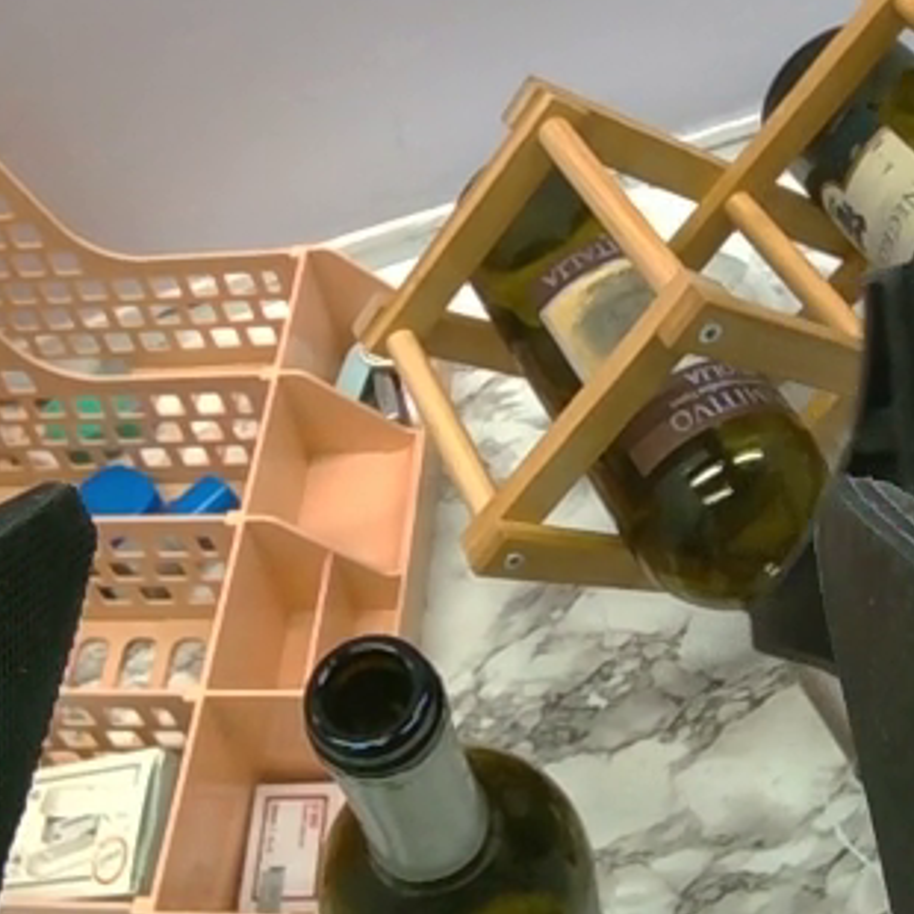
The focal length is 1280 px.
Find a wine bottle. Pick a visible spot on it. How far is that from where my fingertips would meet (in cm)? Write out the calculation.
Where the fingertips would meet: pixel (450, 508), depth ≈ 14.9 cm
Wine bottle: pixel (461, 912), depth ≈ 30.3 cm
Forward = object depth - fingertip depth = 30.3 - 14.9 = 15.4 cm
Right of the fingertips ≈ -0.5 cm
Down from the fingertips ≈ 11.6 cm
Straight-line distance = √(forward² + right² + down²) = √(15.4² + (-0.5)² + 11.6²) = 19.3 cm
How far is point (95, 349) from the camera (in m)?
0.697
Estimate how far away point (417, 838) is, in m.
0.280
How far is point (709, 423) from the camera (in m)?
0.419
